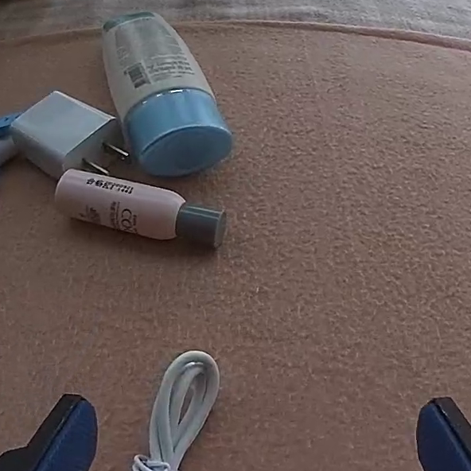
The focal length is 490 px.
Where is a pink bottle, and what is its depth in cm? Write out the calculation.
Location: (117, 204)
Opposite edges: (135, 233), (146, 184)
Apparent size = √((146 - 135)² + (233 - 184)²) = 50 px
Physical size ≈ 2.0 cm
Distance from the camera = focal length × physical size / apparent size = 490 × 2.0 / 50 = 19.6 cm
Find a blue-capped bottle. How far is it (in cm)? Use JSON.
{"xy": [174, 128], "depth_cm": 19.3}
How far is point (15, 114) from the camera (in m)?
0.24
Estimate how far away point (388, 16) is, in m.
0.31
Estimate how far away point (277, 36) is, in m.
0.28
